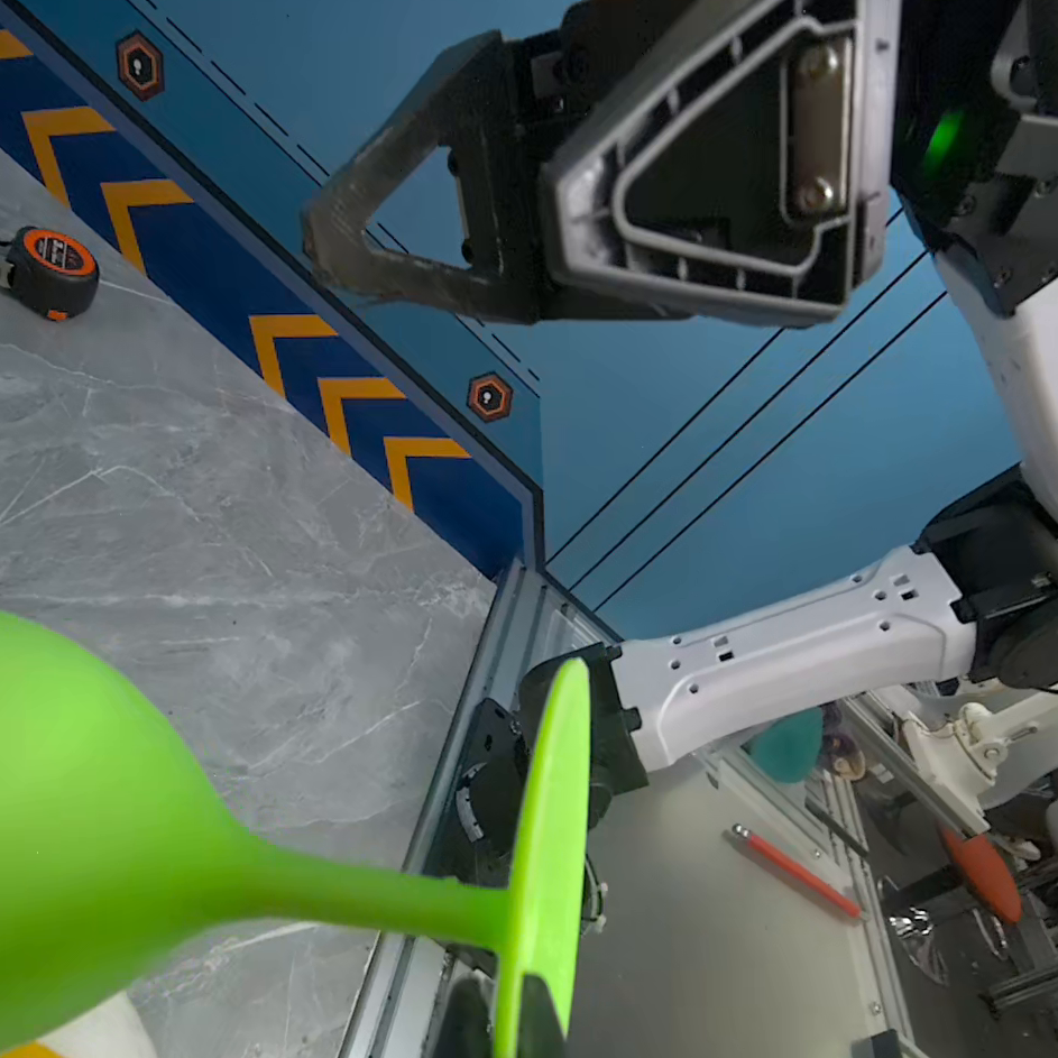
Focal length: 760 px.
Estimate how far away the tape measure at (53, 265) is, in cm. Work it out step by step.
Physical size: about 5.9 cm
Opposite edges: (29, 307), (71, 236)
Apparent size = sqrt((71 - 29)^2 + (307 - 236)^2) = 82 px
Depth = focal length * physical size / apparent size = 760 * 5.9 / 82 = 54.7 cm
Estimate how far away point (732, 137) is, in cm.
15.0
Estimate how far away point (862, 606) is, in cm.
41.9
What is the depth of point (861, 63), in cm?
14.4
